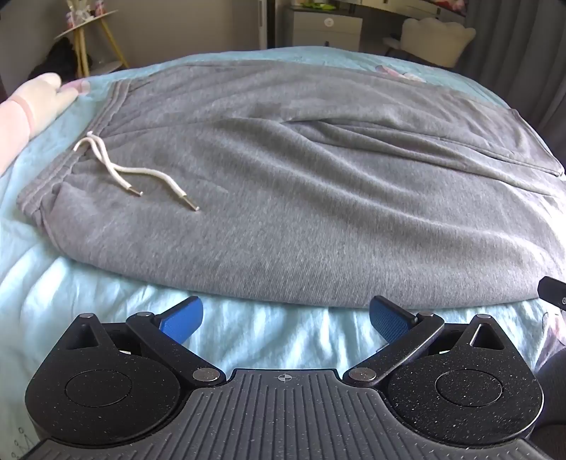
Depth of the light blue bed at [88, 282] from the viewer? Answer in inches. Roughly is fine. Tell me briefly.
=> 8 inches, roughly.
The white drawstring at [138, 170] — depth? Answer in inches. Roughly is fine. Tell me briefly.
=> Roughly 10 inches from the viewpoint.
Figure out whether the spot at pixel [156, 46] or the spot at pixel [319, 100] is nearer the camera. Tell me briefly.
=> Should be the spot at pixel [319, 100].
